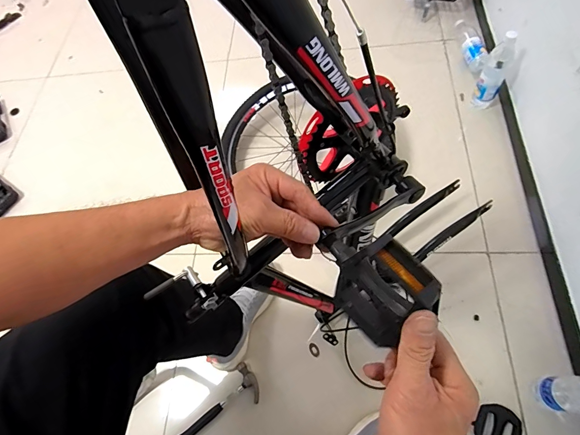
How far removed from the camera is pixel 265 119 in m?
1.187

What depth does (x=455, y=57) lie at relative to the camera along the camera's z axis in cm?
120.5

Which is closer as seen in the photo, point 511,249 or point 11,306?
point 11,306

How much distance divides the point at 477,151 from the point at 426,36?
574mm

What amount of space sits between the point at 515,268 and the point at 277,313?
60.8cm

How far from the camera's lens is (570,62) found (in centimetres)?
78.9

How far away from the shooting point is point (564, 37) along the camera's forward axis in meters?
0.807

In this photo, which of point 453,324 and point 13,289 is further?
point 453,324

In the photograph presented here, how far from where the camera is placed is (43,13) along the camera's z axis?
1.679 metres

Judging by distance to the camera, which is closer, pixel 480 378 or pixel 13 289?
pixel 13 289

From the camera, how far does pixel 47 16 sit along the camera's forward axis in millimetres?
1669

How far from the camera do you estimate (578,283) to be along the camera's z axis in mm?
713

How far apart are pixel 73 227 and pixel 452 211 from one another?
93.0 cm

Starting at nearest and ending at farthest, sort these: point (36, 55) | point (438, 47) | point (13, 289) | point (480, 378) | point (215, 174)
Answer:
point (215, 174)
point (13, 289)
point (480, 378)
point (438, 47)
point (36, 55)

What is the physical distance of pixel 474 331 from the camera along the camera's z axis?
33.00 inches

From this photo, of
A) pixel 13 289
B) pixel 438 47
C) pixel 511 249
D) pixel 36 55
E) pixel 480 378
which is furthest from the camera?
pixel 36 55

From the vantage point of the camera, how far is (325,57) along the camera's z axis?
199 millimetres

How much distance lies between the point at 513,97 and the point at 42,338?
4.055 ft

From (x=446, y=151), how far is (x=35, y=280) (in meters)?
1.057

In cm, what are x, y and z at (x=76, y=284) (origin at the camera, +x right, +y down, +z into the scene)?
(-18.5, 5.8, 30.4)

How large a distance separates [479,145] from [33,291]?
1152mm

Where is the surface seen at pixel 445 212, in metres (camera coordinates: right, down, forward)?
(0.438, -0.015, 0.981)

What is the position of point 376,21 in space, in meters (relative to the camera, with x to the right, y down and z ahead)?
(0.357, -0.804, 1.434)
